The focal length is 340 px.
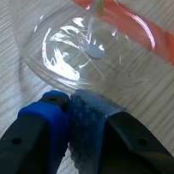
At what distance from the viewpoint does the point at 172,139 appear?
174 mm

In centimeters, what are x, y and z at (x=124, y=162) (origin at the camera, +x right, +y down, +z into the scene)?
(1.0, 2.0, 9.2)

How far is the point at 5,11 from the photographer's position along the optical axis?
22.2 cm

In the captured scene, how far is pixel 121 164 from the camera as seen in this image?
9.3cm

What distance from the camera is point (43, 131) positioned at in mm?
97

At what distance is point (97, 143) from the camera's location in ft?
0.35

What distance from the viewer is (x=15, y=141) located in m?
0.09

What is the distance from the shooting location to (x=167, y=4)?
230mm

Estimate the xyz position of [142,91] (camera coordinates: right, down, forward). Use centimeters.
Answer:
(3.0, 0.2, 18.9)

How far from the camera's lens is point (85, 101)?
4.47 inches

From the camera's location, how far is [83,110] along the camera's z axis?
0.369ft
